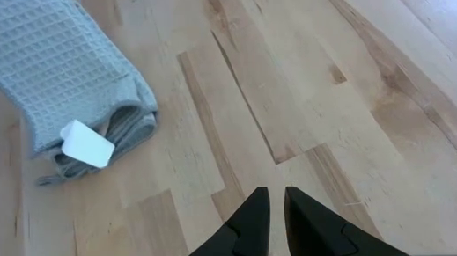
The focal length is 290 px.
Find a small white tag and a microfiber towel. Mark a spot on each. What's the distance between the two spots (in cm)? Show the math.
Small white tag: pixel (87, 143), depth ~ 23.8 cm
Microfiber towel: pixel (57, 58), depth ~ 23.7 cm
Difference in the image plane ~ 7.6 cm
Depth difference = 23.8 - 23.7 = 0.1 cm
Straight-line distance = sqrt(difference in the image plane**2 + depth difference**2) = sqrt(7.6**2 + 0.1**2) = 7.6 cm
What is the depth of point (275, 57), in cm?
27.1
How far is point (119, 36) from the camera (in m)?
0.321
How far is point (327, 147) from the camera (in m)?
0.227
